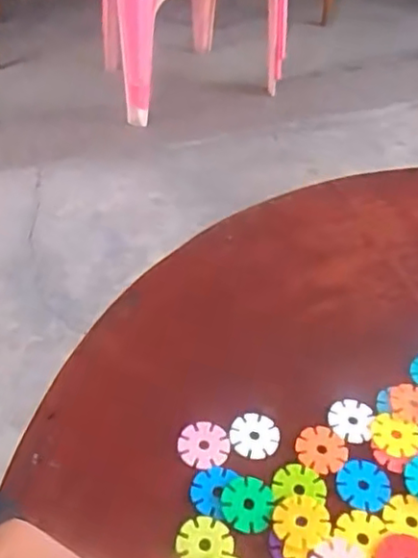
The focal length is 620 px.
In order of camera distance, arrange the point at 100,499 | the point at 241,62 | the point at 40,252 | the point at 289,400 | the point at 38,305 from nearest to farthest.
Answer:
the point at 100,499 → the point at 289,400 → the point at 38,305 → the point at 40,252 → the point at 241,62

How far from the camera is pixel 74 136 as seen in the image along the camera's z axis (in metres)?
1.633

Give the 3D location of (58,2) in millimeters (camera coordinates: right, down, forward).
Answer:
(-510, -935, 2038)

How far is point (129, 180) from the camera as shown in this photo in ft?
4.727

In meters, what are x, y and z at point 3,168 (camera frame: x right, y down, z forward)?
(-0.507, -0.273, 1.505)

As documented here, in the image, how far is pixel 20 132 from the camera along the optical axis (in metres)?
1.661

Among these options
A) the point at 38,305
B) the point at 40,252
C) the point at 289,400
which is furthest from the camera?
the point at 40,252

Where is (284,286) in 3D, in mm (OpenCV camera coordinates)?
(62, 5, 508)

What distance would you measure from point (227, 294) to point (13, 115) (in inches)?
55.26

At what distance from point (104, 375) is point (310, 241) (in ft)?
0.736

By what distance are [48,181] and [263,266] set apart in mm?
1066

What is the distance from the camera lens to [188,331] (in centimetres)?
46.7

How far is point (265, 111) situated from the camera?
1.776 meters

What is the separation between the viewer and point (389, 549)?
353 millimetres

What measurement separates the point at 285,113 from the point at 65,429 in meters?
1.499

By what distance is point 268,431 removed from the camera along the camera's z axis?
0.406 meters

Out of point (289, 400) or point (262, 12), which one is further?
point (262, 12)

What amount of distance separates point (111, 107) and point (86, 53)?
251 mm

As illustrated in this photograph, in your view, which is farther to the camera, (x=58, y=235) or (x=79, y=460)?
(x=58, y=235)

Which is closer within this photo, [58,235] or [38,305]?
[38,305]

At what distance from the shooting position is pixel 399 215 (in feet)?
1.897

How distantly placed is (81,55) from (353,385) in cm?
165.6

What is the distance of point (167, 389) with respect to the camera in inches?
16.88
